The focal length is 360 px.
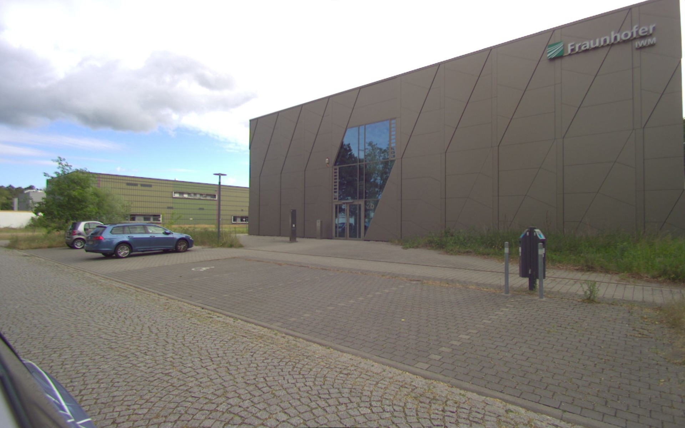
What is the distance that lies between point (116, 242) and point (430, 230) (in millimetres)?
15325

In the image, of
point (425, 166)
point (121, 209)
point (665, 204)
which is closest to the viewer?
point (665, 204)

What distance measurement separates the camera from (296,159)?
27.2 m

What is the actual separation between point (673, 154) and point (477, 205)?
7483 millimetres

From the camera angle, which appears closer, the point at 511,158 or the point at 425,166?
the point at 511,158

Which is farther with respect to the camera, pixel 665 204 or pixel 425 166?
pixel 425 166

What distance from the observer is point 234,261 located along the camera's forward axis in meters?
14.4

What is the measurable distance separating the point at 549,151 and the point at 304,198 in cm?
1601

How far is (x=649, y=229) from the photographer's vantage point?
45.6ft

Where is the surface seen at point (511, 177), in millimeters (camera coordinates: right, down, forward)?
(8402, -1638, 17175)

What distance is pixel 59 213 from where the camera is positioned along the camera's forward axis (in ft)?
72.8

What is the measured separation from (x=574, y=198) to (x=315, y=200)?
51.7ft

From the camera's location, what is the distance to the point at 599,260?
34.3 ft

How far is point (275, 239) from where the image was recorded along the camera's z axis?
27.9 m

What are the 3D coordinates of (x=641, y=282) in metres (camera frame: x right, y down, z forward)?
(7.37, 1.64, 8.62)

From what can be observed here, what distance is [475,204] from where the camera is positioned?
18.3 metres

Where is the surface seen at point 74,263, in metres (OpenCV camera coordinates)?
(-10.53, 1.99, 14.29)

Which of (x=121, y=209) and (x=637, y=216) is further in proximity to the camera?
(x=121, y=209)

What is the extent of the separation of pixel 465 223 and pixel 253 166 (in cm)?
1893

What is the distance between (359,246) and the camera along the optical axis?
64.1 ft

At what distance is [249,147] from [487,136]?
2016 cm

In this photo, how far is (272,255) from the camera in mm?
15953

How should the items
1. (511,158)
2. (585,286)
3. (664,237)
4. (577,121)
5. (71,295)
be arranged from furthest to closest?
(511,158) > (577,121) > (664,237) > (585,286) > (71,295)
